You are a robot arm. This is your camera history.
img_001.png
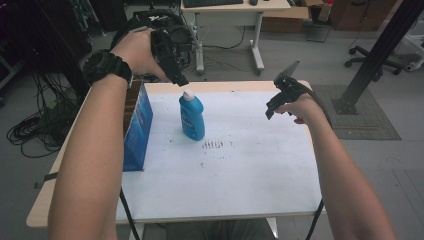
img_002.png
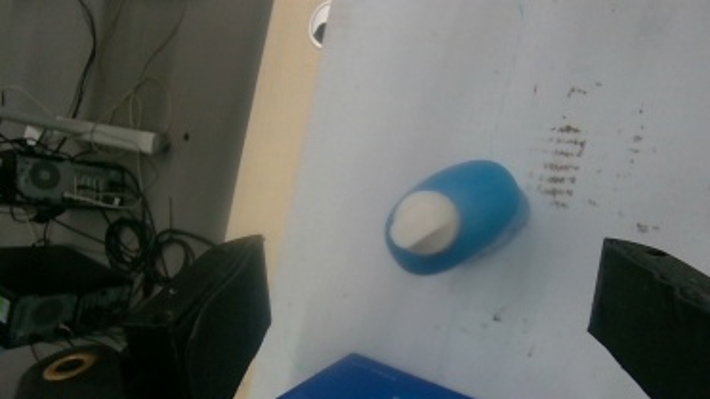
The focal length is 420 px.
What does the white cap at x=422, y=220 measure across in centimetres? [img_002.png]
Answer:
3 cm
